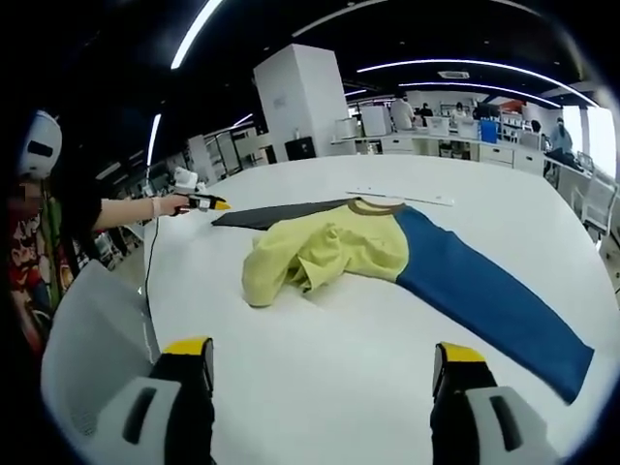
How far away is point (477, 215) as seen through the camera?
333mm

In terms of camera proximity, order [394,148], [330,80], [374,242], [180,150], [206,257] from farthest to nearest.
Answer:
[180,150], [330,80], [394,148], [206,257], [374,242]

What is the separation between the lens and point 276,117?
2768 millimetres

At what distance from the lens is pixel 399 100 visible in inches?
128.06

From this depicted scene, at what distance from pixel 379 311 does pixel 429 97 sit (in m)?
7.425

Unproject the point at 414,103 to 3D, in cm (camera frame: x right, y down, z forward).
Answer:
(307.1, -475.2, 494.5)

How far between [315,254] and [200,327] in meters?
0.208

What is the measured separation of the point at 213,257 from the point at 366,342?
382 millimetres

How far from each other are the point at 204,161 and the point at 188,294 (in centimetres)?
614.1

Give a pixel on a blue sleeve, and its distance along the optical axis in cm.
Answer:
(489,302), 17.5 cm

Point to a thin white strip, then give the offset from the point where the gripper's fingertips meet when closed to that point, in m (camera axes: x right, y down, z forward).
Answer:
(402, 197), offset (0.195, -0.183, 0.346)

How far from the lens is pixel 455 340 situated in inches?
6.24

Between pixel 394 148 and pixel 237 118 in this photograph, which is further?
pixel 237 118

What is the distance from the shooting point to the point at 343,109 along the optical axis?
2860 millimetres

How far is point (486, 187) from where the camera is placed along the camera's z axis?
0.444 meters

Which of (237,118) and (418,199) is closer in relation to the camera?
(418,199)

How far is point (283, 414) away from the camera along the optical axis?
137 mm

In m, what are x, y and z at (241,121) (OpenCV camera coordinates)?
(-2.381, -3.816, 4.984)

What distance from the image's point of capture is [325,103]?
2.571m
